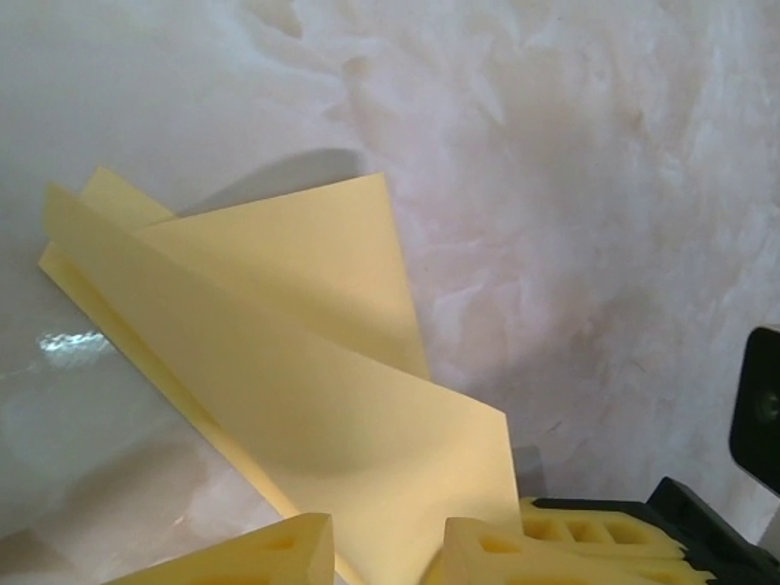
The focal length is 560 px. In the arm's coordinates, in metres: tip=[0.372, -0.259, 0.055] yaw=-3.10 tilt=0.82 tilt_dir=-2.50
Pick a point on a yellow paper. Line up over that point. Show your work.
Yellow paper: at (305, 279)
Spot straight below the gripper: (293, 499)
Gap right in the image: about 0.008 m
Gap up in the image: about 0.048 m
Image right, in the arm's axes = (cos(yaw), sin(yaw)) = (cos(-3.10), sin(-3.10)) = (-0.999, -0.042)
Image up, in the arm's axes = (-sin(yaw), cos(yaw)) = (0.042, -0.999)
Move = gap right * image right + gap up * image up = 0.008 * (-0.999, -0.042) + 0.048 * (0.042, -0.999) = (-0.006, -0.048) m
Target = tip + move = (0.372, -0.259) + (-0.006, -0.048) = (0.366, -0.307) m
Length of the move = sqrt((-0.006)^2 + (-0.048)^2) = 0.048 m
Lined up before moving (within 0.02 m)? 0.048 >= 0.02, so no
